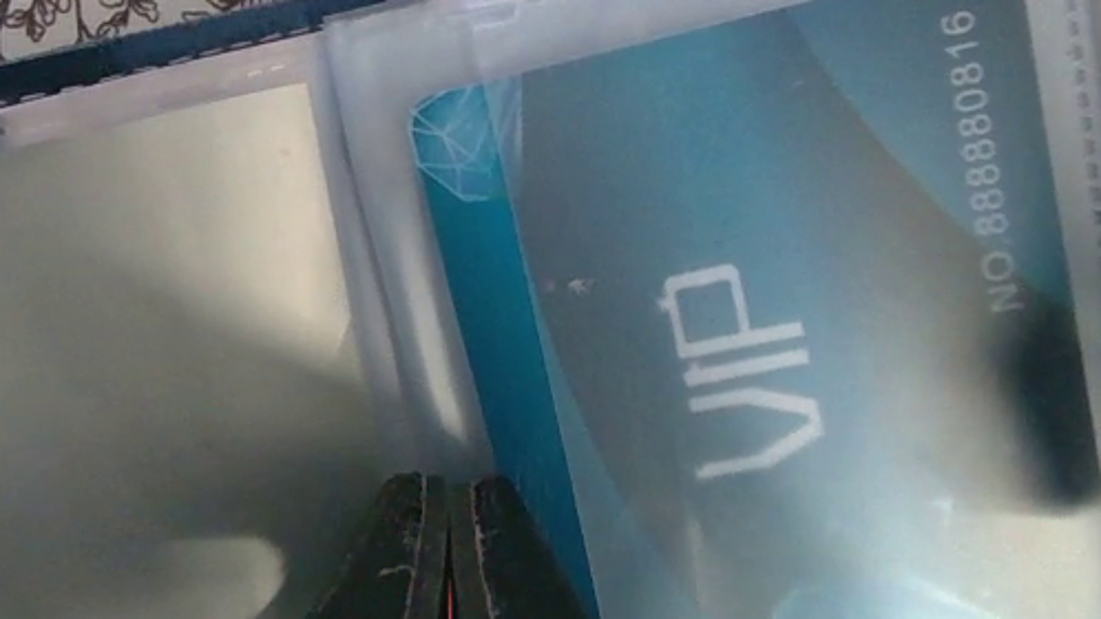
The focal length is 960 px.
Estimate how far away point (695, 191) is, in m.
0.085
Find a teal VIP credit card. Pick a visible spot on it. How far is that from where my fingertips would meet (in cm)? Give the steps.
Where the fingertips would meet: at (453, 529), depth ≈ 9.5 cm
Teal VIP credit card: at (746, 219), depth ≈ 8.5 cm
Ahead = object depth - fingertip depth = 8.5 - 9.5 = -1.0 cm
Right of the fingertips ≈ 2.6 cm
Down from the fingertips ≈ -3.1 cm
Distance = √(ahead² + right² + down²) = √((-1.0)² + 2.6² + (-3.1)²) = 4.2 cm
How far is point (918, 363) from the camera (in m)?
0.086
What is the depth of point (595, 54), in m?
0.084
